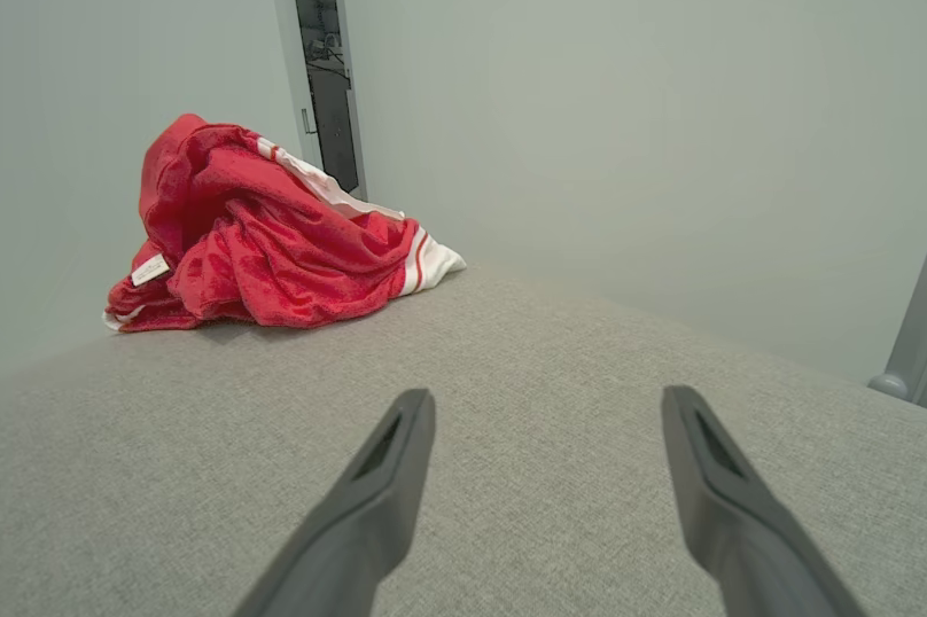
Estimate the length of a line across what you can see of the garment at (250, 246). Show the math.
Physical size ~ 20.9 cm
Edges: (142, 218), (418, 291)
Size in the image = sqrt((418 - 142)**2 + (291 - 218)**2) = 285 px
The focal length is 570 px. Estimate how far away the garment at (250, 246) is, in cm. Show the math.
Distance from the camera = focal length * physical size / size in the image = 570 * 20.9 / 285 = 41.8 cm
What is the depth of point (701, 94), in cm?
64.9
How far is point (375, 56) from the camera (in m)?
1.00
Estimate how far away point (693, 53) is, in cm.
63.8
